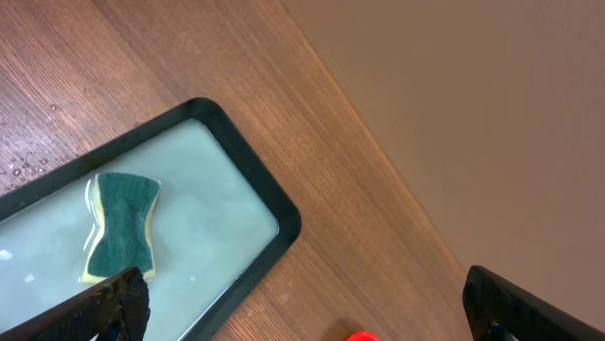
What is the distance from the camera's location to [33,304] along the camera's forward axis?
0.24 meters

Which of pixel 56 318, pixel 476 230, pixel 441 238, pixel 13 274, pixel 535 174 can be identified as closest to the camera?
pixel 56 318

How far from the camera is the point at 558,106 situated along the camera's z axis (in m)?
0.37

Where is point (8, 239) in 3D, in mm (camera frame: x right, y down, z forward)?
(-225, 53, 243)

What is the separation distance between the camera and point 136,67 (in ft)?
1.14

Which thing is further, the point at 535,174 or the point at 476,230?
the point at 476,230

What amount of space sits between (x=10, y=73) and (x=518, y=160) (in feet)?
1.90

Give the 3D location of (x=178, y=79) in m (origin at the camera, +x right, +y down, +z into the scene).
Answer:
(-0.145, -0.106, 0.373)

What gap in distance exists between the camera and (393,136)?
0.53 metres

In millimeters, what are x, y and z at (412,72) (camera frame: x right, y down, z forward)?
(158, -141, 454)

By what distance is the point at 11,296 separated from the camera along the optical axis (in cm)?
23.5

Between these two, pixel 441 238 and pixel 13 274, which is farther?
pixel 441 238

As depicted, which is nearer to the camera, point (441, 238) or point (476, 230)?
point (476, 230)

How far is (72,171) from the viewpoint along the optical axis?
0.884 feet

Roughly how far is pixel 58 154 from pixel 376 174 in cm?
42.4

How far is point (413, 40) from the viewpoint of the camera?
1.412 feet

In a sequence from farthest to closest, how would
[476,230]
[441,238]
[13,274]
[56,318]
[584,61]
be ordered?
[441,238], [476,230], [584,61], [13,274], [56,318]

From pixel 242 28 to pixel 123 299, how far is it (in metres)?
0.44

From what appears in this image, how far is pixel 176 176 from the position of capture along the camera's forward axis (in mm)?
333

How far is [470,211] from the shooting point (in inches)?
20.46

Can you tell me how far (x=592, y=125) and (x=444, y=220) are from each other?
0.849 ft

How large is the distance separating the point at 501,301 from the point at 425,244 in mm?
516

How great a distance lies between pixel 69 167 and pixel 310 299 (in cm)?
28.8
